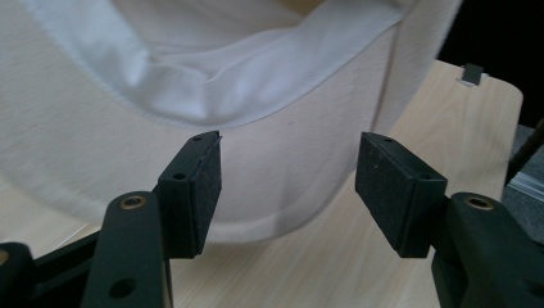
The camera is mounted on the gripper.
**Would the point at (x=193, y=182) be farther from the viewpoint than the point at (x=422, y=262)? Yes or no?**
no

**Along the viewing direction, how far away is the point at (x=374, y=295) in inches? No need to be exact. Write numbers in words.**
seven inches

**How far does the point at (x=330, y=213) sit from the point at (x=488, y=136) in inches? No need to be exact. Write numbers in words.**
eight inches

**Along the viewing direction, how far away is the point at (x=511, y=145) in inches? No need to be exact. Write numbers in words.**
eleven inches

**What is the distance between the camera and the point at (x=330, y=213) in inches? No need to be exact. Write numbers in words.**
nine inches

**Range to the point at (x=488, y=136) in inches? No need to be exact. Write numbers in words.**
eleven inches

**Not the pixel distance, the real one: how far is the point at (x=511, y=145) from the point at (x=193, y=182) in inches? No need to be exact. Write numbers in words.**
thirteen inches

